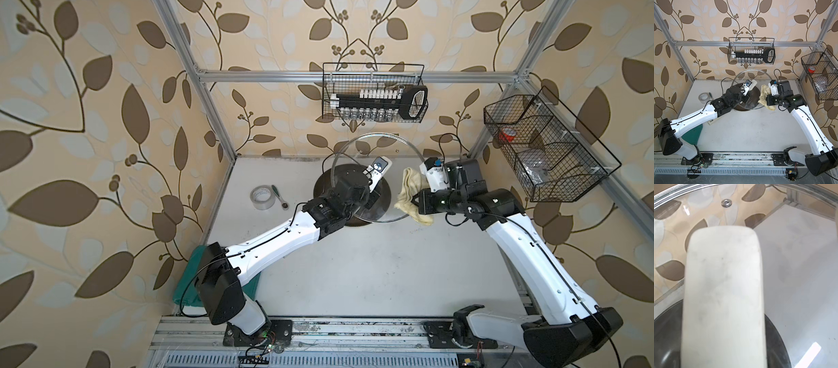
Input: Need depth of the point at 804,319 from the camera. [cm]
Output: The depth is 42.9 cm.
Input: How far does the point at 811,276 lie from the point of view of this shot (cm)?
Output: That's 49.1 cm.
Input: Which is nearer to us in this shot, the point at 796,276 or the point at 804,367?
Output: The point at 804,367, I think.
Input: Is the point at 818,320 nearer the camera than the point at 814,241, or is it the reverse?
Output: That's the point at 818,320.
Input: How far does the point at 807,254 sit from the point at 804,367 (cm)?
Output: About 27.8 cm, straight-line.
